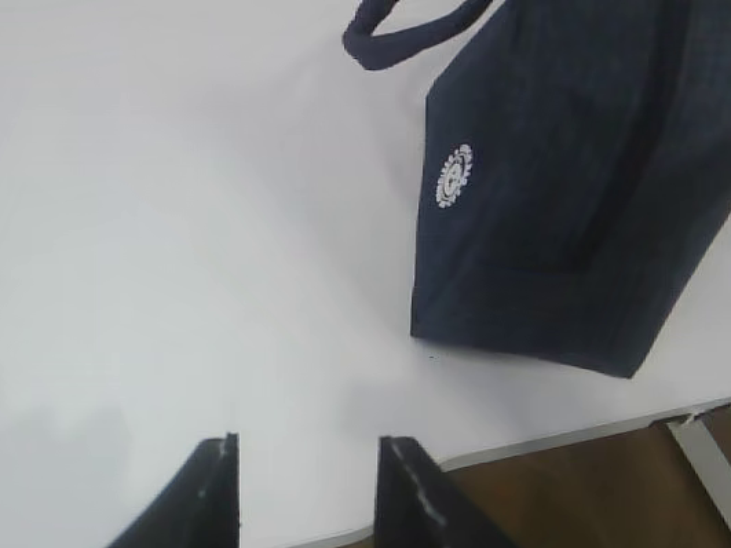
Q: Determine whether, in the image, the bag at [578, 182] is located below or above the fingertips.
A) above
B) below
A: A
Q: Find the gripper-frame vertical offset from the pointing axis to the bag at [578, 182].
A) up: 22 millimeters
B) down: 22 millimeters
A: A
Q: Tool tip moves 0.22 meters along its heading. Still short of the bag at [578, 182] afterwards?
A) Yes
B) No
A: B
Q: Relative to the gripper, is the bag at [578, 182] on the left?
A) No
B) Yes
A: A
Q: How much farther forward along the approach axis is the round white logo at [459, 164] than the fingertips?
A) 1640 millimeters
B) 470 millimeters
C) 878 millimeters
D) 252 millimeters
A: D
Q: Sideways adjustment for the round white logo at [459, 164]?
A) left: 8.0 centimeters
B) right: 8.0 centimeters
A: B
